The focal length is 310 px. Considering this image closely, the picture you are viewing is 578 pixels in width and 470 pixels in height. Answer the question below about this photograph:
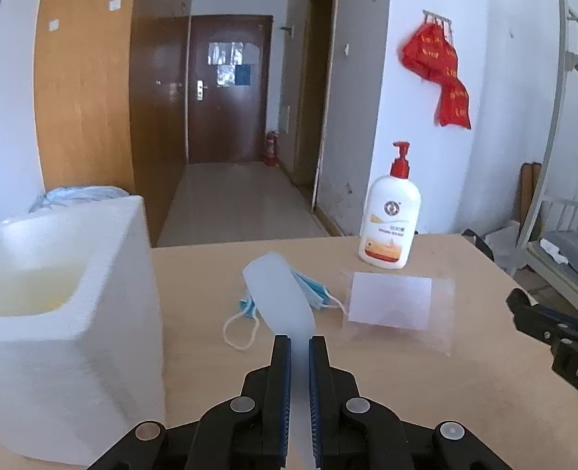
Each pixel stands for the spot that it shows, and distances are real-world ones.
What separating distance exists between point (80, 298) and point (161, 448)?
10.6cm

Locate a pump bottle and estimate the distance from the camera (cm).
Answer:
(390, 223), 43.5 cm

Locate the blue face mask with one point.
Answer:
[311,295]

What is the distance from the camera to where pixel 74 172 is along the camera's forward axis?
134.3 centimetres

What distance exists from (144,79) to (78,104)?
466 millimetres

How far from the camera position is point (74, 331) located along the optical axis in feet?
0.357

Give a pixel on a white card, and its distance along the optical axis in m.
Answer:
[390,303], 0.330 m

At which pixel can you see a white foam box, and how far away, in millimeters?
(42, 318), 111 millimeters

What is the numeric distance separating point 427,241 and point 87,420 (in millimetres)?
603

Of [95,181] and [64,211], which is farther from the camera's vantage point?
[95,181]

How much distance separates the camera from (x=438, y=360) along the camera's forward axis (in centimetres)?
29.9

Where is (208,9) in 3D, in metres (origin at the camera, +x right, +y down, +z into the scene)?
(-1.011, -2.858, 2.980)

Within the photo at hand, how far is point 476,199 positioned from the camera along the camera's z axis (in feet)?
6.113

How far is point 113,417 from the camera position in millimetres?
137

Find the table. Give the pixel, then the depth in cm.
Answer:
(445, 393), 25.7 cm

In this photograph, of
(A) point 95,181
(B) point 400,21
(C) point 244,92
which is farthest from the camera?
(C) point 244,92

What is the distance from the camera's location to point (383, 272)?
1.513 feet

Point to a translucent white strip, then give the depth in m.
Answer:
[278, 298], 0.125 m

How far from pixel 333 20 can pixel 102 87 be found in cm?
165.6

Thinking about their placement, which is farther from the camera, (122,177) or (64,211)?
(122,177)

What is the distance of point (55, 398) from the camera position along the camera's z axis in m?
0.118

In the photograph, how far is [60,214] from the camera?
22.5 centimetres

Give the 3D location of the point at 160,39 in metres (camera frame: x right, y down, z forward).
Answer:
(-0.924, -1.439, 1.753)
